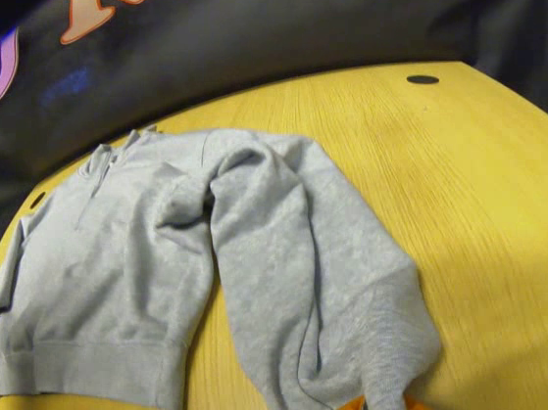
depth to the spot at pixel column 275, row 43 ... 21in
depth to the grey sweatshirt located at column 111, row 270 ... 11in
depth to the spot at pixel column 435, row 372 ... 5in
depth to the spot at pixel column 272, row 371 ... 6in
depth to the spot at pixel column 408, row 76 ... 19in
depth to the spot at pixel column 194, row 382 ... 7in
